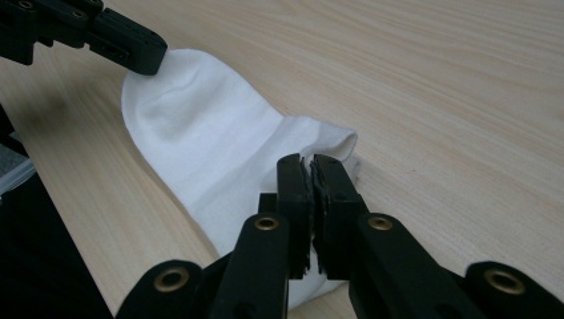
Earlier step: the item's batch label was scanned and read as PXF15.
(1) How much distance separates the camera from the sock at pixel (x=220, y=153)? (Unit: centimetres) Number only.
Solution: 18.0
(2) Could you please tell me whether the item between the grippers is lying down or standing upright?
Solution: It is lying down on the surface.
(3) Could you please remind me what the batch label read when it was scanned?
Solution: It read PXF15.
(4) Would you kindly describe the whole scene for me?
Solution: A white sock lies on a pale wood-grain tabletop, with black gripper jaws closing on it at the bottom of the view. Another black mechanical part reaches in from the upper left and touches the toe end. A dark area is visible past the table's edge at the lower left.
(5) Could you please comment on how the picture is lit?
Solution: The lighting is soft and somewhat dim, though the main items are still easy to see.
